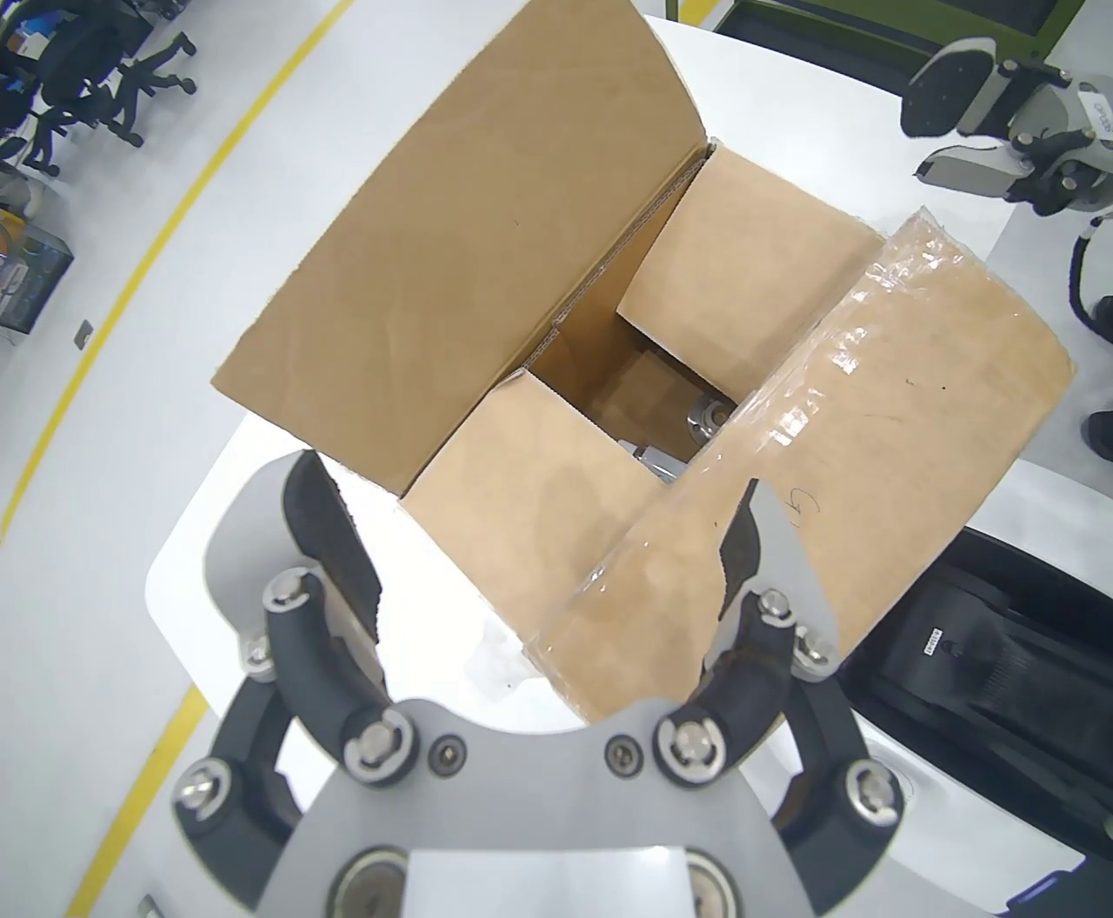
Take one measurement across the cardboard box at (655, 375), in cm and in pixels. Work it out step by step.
Actual size: about 32.4 cm
Endpoints: (397, 147), (899, 592)
Size in the image = sqrt((899 - 397)^2 + (592 - 147)^2) = 671 px
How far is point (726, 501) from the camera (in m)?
0.208
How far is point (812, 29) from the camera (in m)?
0.904
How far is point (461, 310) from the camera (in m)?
0.240
